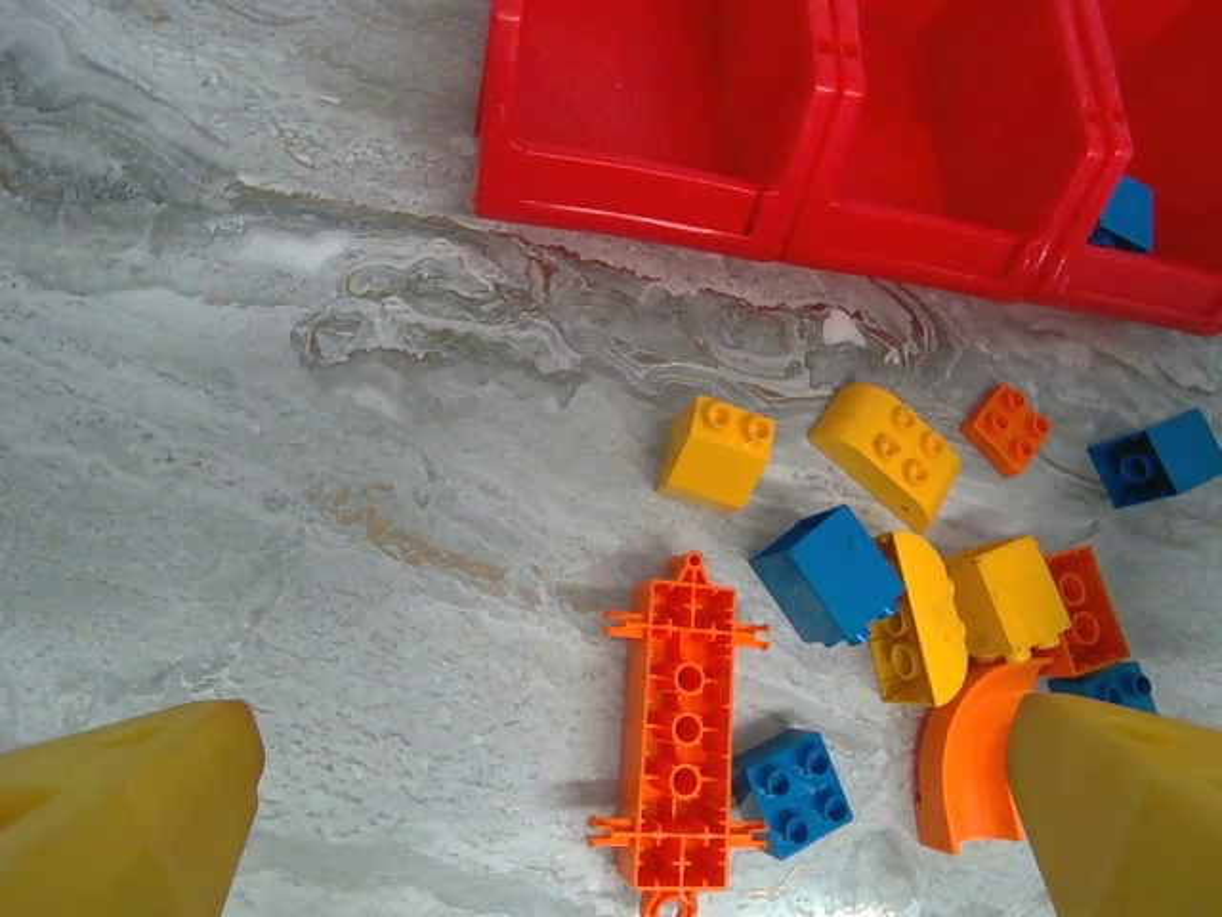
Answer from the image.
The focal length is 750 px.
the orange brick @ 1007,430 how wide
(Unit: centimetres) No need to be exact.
Just about 3 centimetres.

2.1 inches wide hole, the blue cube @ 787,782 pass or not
Yes.

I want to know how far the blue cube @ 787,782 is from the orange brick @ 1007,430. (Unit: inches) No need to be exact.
Roughly 7 inches in a straight line.

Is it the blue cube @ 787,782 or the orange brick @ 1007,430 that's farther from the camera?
The orange brick, I'd say.

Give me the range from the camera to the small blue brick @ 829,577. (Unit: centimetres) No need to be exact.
Depth: 26 centimetres.

